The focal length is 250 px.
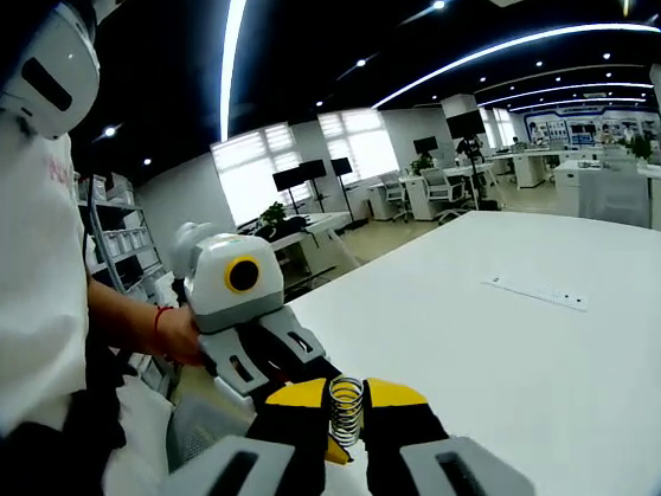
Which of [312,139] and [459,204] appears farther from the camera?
[312,139]

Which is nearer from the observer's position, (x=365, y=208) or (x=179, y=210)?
(x=179, y=210)

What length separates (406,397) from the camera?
0.260ft

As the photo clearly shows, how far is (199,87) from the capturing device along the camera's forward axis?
2.465 meters

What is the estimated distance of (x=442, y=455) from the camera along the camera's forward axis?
43 mm

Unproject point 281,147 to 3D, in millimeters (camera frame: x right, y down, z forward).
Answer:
(-980, -1981, 4570)

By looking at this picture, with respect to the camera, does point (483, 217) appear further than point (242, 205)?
No

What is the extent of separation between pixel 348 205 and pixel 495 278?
4.664m

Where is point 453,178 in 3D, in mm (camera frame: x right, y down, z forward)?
(1888, -1120, 3457)

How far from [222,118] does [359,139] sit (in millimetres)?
3094

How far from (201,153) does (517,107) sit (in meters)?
8.431

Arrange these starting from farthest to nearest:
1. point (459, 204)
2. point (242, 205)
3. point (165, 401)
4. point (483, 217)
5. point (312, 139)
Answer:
1. point (312, 139)
2. point (242, 205)
3. point (459, 204)
4. point (483, 217)
5. point (165, 401)

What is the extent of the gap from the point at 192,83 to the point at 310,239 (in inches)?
105.29

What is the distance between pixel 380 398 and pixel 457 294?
0.550 metres

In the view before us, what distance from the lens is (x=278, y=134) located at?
4.526 m

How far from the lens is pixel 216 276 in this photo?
149 mm

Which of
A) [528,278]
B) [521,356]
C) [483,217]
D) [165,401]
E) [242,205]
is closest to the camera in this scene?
[165,401]

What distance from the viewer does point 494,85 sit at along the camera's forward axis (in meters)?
4.121

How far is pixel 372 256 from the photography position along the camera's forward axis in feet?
10.459

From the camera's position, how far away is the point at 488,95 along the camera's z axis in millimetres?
4793

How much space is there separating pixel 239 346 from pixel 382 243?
139.82 inches

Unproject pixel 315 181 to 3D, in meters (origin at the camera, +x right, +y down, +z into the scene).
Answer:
(-0.304, -1.327, 4.872)

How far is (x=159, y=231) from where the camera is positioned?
378.4cm
